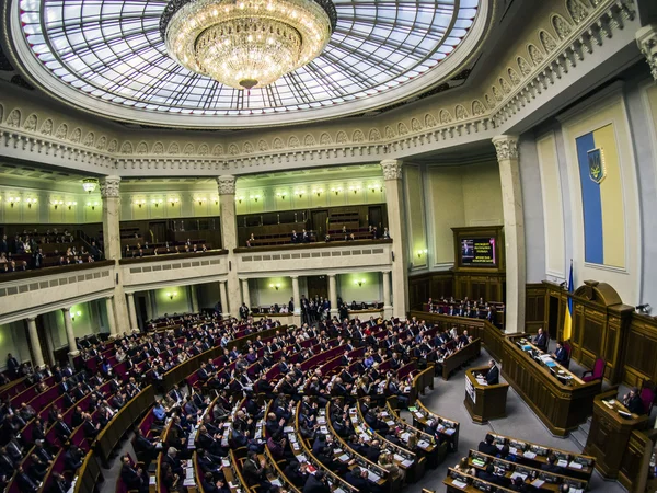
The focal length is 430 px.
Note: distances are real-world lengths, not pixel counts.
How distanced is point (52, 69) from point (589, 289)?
56.5ft

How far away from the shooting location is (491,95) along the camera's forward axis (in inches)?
609

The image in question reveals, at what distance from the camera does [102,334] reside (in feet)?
67.2

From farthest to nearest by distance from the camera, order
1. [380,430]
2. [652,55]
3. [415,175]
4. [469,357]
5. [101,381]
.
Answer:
[415,175] → [469,357] → [101,381] → [380,430] → [652,55]

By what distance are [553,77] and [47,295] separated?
58.8ft

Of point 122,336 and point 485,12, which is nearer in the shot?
point 485,12

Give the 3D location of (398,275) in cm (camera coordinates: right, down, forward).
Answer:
(333, 139, 2045)

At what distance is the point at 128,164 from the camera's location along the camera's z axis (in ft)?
65.0

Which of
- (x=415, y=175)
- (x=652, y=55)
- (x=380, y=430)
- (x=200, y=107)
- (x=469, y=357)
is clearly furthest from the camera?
(x=415, y=175)

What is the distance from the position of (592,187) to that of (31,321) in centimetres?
1906

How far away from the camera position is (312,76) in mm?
15875

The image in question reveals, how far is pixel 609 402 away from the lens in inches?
329

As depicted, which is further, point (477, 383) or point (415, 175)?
point (415, 175)

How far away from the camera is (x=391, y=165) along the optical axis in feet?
67.2

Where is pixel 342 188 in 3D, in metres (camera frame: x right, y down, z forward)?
(0.80, -3.35, 24.91)

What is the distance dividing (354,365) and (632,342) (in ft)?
23.9

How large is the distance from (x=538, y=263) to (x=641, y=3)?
413 inches

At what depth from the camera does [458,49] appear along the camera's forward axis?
1336cm

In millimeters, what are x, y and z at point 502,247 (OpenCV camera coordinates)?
(7789, 25, 19172)

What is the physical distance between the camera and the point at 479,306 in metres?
19.0

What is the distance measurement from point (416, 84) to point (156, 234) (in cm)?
1710

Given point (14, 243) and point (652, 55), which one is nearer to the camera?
point (652, 55)

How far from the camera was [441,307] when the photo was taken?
19.7 meters
